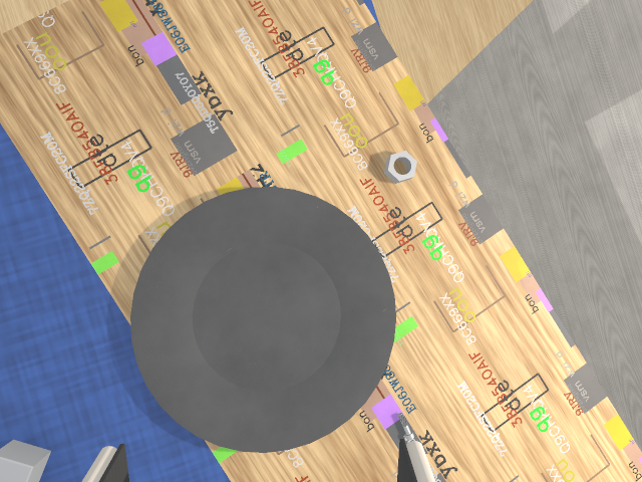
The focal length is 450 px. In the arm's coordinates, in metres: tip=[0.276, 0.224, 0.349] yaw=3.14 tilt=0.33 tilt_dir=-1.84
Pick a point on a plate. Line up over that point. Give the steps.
Plate: pixel (263, 319)
Where the gripper would land: (263, 320)
Gap right in the picture ≈ 0.000 m
Gap up in the picture ≈ 0.001 m
Picture right, in the arm's axes = (cos(yaw), sin(yaw)) = (cos(3.14), sin(3.14)) = (-1.000, 0.002)
Picture up, in the arm's axes = (-sin(yaw), cos(yaw)) = (-0.002, -1.000)
Move = gap right × picture right + gap up × picture up = 0.000 × (-1.000, 0.002) + 0.001 × (-0.002, -1.000) = (0.000, -0.001) m
New position = tip + move = (0.276, 0.224) + (0.000, -0.001) = (0.276, 0.223) m
Length of the move = √(0.000² + (-0.001)²) = 0.001 m
Lined up before moving (within 0.02 m)? 0.001 < 0.02, so yes
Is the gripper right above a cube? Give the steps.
Cube: pixel (22, 462)
Where the gripper would land: (263, 320)
Gap right in the picture ≈ -0.186 m
Gap up in the picture ≈ -0.102 m
Picture right, in the arm's axes = (cos(yaw), sin(yaw)) = (cos(3.14), sin(3.14)) = (-1.000, 0.002)
Picture up, in the arm's axes = (-sin(yaw), cos(yaw)) = (-0.002, -1.000)
Move = gap right × picture right + gap up × picture up = -0.186 × (-1.000, 0.002) + (-0.102) × (-0.002, -1.000) = (0.186, 0.102) m
New position = tip + move = (0.276, 0.224) + (0.186, 0.102) = (0.462, 0.326) m
Length of the move = √(0.186² + 0.102²) = 0.212 m
Lined up (within 0.02 m)? 0.212 ≥ 0.02, so no
